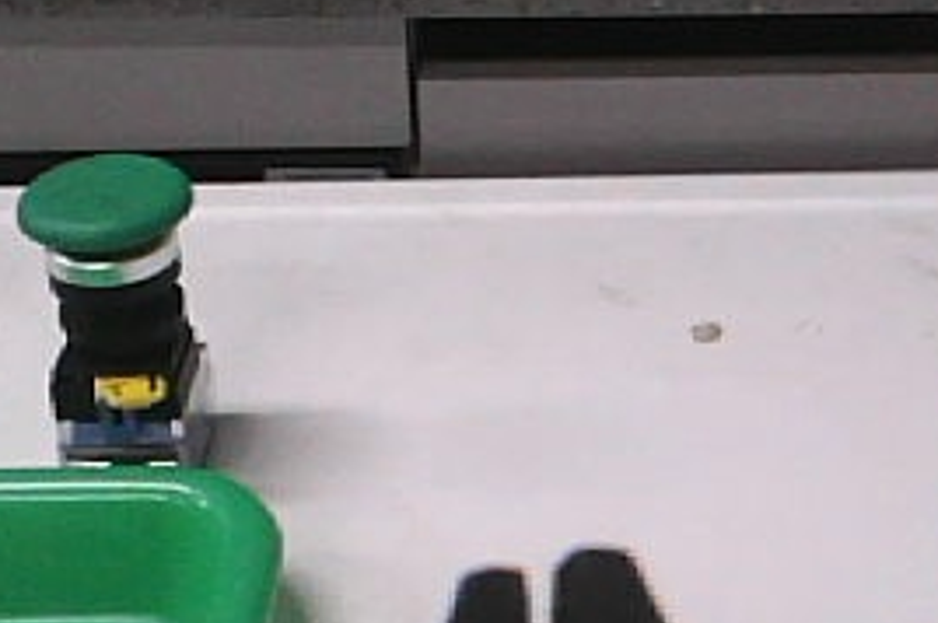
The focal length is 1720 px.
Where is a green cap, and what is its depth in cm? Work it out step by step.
Position in the image: (103, 204)
Edges: (19, 206), (190, 206)
Span in the image = 190 - 19 = 171 px
True span ≈ 3.7 cm
Distance = focal length * true span / span in the image = 1720 * 3.7 / 171 = 37.2 cm
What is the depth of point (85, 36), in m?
0.536
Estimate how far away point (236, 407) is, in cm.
44.7
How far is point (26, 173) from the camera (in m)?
0.563
